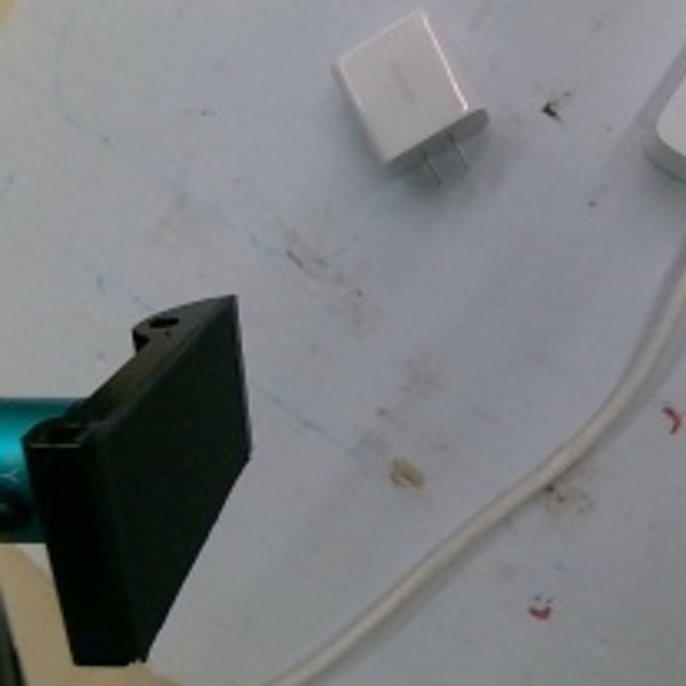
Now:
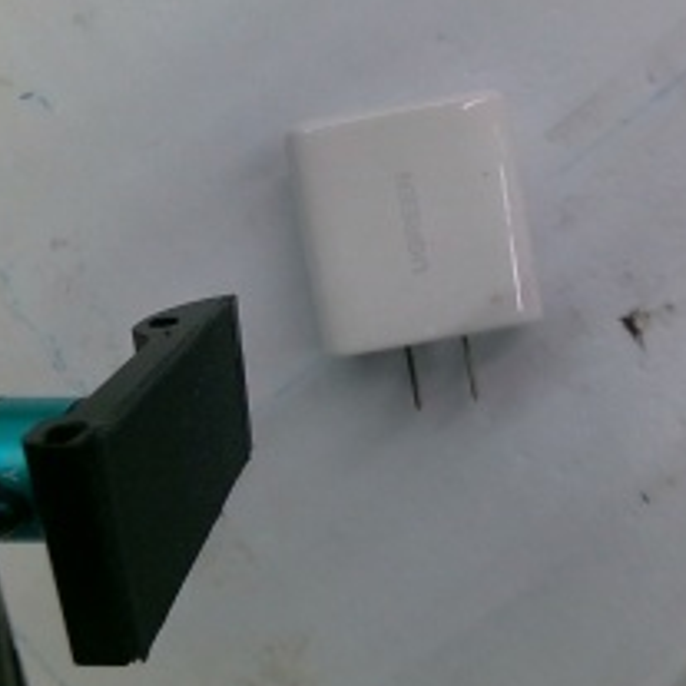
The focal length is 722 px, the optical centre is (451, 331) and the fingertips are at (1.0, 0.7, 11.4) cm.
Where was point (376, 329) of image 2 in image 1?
[399, 142]
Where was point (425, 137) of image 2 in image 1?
[395, 42]
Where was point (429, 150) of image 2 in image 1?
[400, 48]
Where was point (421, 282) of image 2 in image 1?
[415, 110]
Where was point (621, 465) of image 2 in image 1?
[572, 191]
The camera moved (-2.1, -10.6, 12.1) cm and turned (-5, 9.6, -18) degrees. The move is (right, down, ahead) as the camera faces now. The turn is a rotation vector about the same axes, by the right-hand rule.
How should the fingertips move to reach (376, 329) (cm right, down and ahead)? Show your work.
Match in image 1: (399, 142)
Lens distortion: small
Without the rotation = (399, 142) rotated by (5, -9.6, 18) degrees = (348, 43)
Shift in y = 43 - 329 = -286 px
Pixels from centre = 43 - 331 = -288 px
Depth = (focal length * move down - pixels from centre * move ahead) / shift = (722 * (-10.6) - (-288) * 12.1) / (-286) = (-7653.2 - (-3484.8)) / (-286) = -4168.4 / (-286) = 14.6 cm
Right of the camera = (x - centre x) * depth / focal length = (376 - 451) * 14.6 / 722 = -1.5 cm
Down from the camera = (y - centre y) * depth / focal length = (329 - 331) * 14.6 / 722 = 0.0 cm
Offset = (right, down, depth) - fingertips = (-1.5, 0.0, 14.6) - (1.0, 0.7, 11.4) = (-2.5, -0.7, 3.2) cm
Between the fingers? no
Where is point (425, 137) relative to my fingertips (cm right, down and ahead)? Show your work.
Match in image 1: (395, 42)
Lens distortion: small
Without the rotation = (395, 42) rotated by (5, -9.6, 18) degrees = (377, -62)
Shift in y = -62 - 137 = -199 px
Pixels from centre = -62 - 331 = -393 px
Depth = (focal length * move down - pixels from centre * move ahead) / shift = (722 * (-10.6) - (-393) * 12.1) / (-199) = (-7653.2 - (-4755.3)) / (-199) = -2897.9 / (-199) = 14.6 cm
Right of the camera = (x - centre x) * depth / focal length = (425 - 451) * 14.6 / 722 = -0.5 cm
Down from the camera = (y - centre y) * depth / focal length = (137 - 331) * 14.6 / 722 = -3.9 cm
Offset = (right, down, depth) - fingertips = (-0.5, -3.9, 14.6) - (1.0, 0.7, 11.4) = (-1.5, -4.6, 3.2) cm
Between the fingers? no
